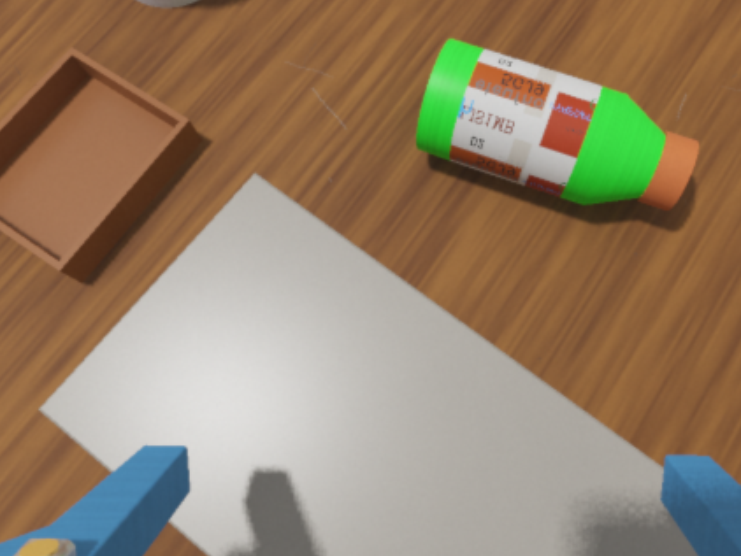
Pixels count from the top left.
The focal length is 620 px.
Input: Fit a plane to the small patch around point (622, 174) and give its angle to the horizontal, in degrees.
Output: around 56°
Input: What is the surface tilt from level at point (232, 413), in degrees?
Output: around 0°
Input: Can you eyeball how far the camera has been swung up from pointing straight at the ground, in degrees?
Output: around 18°
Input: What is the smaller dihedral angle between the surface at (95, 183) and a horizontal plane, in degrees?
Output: around 0°
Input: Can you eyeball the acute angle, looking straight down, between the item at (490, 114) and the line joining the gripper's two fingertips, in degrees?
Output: around 19°
